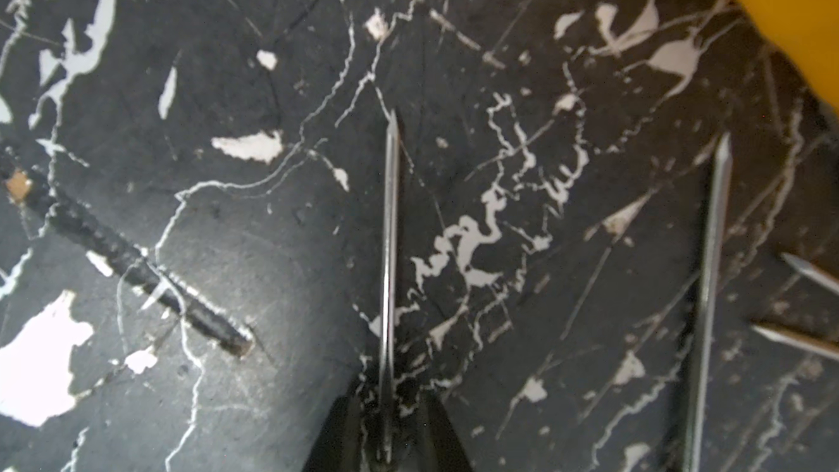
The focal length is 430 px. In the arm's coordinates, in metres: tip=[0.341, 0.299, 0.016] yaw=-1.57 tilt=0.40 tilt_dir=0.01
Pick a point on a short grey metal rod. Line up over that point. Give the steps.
Short grey metal rod: pixel (808, 269)
Going straight down, the gripper lands at: (391, 412)
Error right in the image ≈ 0.089 m
Error up in the image ≈ 0.033 m
Image right, in the arm's axes = (cos(yaw), sin(yaw)) = (cos(-1.57), sin(-1.57)) = (0.001, -1.000)
Image up, in the arm's axes = (-sin(yaw), cos(yaw)) = (1.000, 0.001)
Move = error right × image right + error up × image up = 0.089 × (0.001, -1.000) + 0.033 × (1.000, 0.001) = (0.033, -0.089) m
New position = tip + move = (0.341, 0.299) + (0.033, -0.089) = (0.374, 0.210) m
Length of the move = √(0.033² + (-0.089)²) = 0.095 m
Lined up already (within 0.02 m)? 0.095 ≥ 0.02, so no
